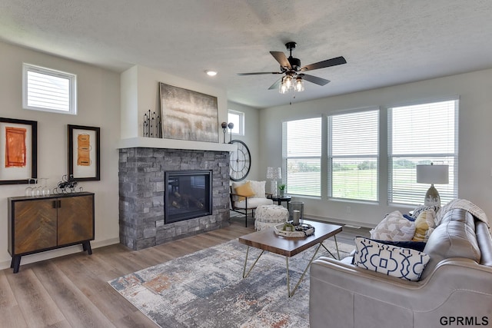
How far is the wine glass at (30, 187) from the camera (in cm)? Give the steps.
Endpoints: (33, 178), (27, 196)
Physical span ~ 24.8 cm
Span in pixels = sqrt((33 - 27)**2 + (196 - 178)**2) = 19 px
Focal length ~ 260 px
Depth = focal length * physical span / span in pixels = 260 * 24.8 / 19 = 339.4 cm
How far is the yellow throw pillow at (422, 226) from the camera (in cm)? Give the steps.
Endpoints: (427, 209), (423, 241)
Physical span ~ 30.2 cm
Span in pixels = sqrt((427 - 423)**2 + (241 - 209)**2) = 32 px
Depth = focal length * physical span / span in pixels = 260 * 30.2 / 32 = 245.4 cm
